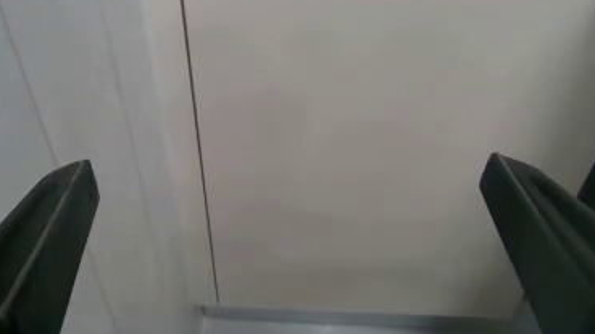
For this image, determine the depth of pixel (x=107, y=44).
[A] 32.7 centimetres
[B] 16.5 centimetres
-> [A]
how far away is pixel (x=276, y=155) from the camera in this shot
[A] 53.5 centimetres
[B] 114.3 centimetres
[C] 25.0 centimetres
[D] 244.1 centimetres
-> [A]
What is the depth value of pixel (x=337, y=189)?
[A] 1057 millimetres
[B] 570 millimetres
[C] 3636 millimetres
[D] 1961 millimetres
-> [B]
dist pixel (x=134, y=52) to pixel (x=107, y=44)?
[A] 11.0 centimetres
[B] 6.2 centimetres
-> [B]
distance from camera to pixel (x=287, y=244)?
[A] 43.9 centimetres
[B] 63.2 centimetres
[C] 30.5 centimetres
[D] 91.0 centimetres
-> [B]
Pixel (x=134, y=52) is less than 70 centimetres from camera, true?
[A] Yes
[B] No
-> [A]
